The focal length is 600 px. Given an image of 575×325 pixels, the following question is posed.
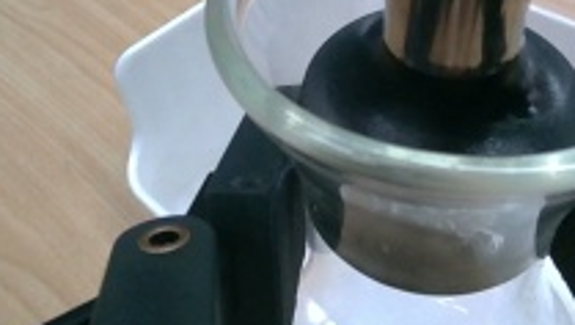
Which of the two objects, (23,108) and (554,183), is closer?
(554,183)

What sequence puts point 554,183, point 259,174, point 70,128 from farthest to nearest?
1. point 70,128
2. point 259,174
3. point 554,183

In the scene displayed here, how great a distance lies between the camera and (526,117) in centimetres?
6.5

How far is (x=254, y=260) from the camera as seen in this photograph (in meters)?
0.077

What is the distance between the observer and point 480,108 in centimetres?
6.5

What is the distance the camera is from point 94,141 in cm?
33.2

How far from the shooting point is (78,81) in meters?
0.363

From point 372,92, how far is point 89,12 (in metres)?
0.374

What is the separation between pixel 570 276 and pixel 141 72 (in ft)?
0.611

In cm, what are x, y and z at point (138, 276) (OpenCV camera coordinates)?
(-1.5, 1.2, 6.6)

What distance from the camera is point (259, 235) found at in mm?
76

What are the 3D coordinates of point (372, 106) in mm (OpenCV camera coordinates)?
(10, -7, 69)

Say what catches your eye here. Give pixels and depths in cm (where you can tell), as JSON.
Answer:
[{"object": "black stopper", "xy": [449, 81], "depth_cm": 6.6}, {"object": "glass flask", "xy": [471, 172]}]

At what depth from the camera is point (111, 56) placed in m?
0.375

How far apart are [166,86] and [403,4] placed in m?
0.197

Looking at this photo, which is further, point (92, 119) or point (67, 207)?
point (92, 119)

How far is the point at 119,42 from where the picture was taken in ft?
1.252

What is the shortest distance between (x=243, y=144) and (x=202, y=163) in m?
0.202
